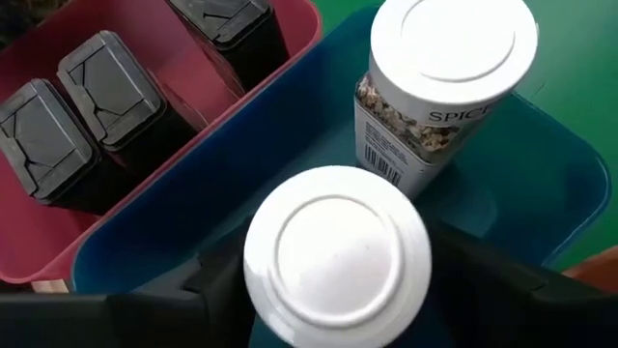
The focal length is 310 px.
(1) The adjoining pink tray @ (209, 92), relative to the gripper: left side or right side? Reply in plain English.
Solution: To grasp the adjoining pink tray @ (209, 92), the jaws have to slide left.
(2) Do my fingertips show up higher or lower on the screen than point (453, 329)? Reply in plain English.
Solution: The fingertips are higher in the picture.
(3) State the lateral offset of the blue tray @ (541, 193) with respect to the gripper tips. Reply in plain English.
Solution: The off-center distance of the blue tray @ (541, 193) from the gripper centerline is 0.095 meters to the right.
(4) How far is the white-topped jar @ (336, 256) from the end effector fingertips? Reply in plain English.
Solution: The white-topped jar @ (336, 256) is located 0.036 meters from the end effector's fingertips.
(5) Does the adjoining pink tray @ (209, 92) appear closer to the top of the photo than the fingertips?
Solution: Yes.
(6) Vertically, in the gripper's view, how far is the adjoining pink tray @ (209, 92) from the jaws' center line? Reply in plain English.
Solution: In the end effector frame, the vertical misalignment between the approach axis and the adjoining pink tray @ (209, 92) is 0.036 meters up.
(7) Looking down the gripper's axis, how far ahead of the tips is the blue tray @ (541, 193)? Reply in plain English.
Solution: In the pointing direction, the distance still to close between the jaws and the blue tray @ (541, 193) is 0.035 meters.
